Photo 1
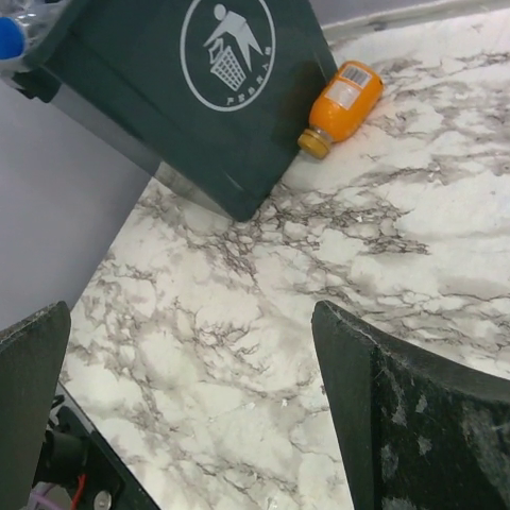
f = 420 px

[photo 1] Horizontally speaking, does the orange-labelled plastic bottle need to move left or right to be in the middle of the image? left
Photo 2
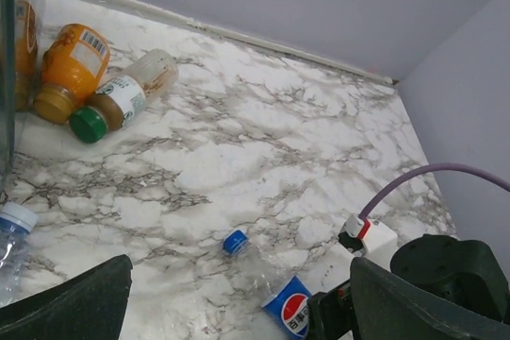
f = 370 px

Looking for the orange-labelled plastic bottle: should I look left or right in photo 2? left
